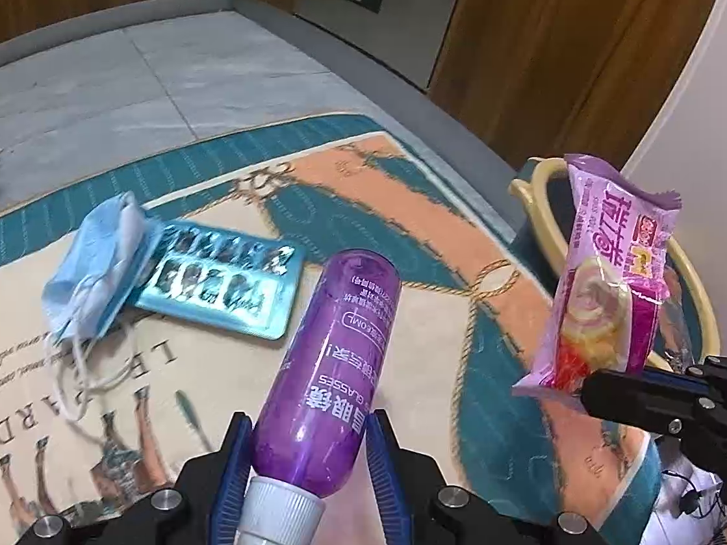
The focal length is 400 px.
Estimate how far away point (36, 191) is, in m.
0.557
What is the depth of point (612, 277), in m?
0.110
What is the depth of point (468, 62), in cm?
56.0
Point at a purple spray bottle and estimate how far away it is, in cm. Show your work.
Pixel: (309, 427)
Edge pixels: (259, 416), (358, 446)
Size in the image = sqrt((358 - 259)^2 + (446 - 416)^2) = 103 px
Physical size ≈ 2.9 cm
Distance from the camera = focal length * physical size / size in the image = 400 * 2.9 / 103 = 11.3 cm
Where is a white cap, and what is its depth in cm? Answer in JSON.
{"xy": [280, 512], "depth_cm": 9.6}
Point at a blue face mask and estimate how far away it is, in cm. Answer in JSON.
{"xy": [107, 260], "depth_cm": 18.2}
